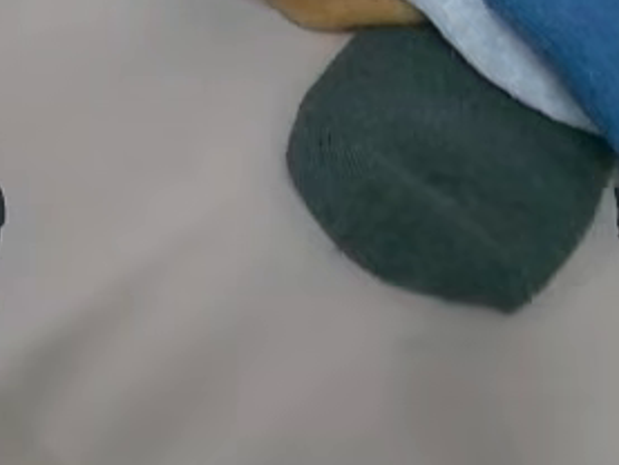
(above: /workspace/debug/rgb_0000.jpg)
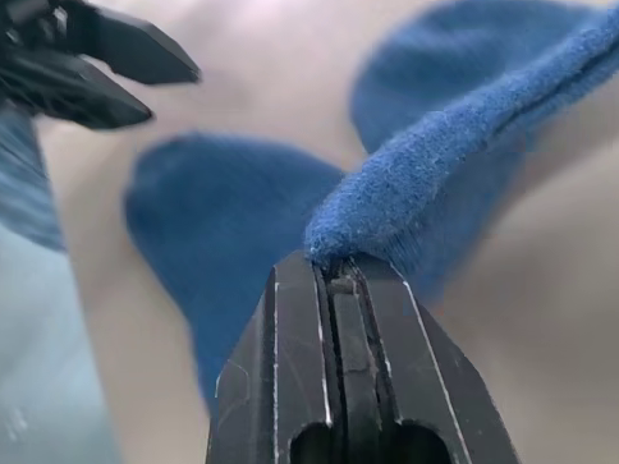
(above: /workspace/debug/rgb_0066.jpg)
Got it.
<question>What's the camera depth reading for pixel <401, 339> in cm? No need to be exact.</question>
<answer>~7 centimetres</answer>
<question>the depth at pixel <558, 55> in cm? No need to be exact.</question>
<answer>~14 centimetres</answer>
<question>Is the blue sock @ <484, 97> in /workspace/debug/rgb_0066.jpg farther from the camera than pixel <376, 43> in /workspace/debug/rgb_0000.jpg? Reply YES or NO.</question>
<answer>NO</answer>
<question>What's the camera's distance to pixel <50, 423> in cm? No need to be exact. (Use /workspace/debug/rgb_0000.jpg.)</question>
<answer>~18 centimetres</answer>
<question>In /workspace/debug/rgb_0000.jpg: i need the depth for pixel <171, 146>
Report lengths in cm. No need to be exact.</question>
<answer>~22 centimetres</answer>
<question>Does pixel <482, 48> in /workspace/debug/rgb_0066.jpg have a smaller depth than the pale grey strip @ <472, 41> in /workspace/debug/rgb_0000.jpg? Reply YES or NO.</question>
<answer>YES</answer>
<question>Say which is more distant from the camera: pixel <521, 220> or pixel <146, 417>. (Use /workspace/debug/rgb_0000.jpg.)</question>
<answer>pixel <521, 220></answer>
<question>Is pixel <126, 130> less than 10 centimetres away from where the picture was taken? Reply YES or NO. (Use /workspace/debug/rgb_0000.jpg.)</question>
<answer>NO</answer>
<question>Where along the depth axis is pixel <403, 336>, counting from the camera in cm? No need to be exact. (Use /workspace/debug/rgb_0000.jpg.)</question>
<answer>~20 centimetres</answer>
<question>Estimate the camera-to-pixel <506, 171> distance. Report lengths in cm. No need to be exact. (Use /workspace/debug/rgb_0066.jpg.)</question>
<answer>~15 centimetres</answer>
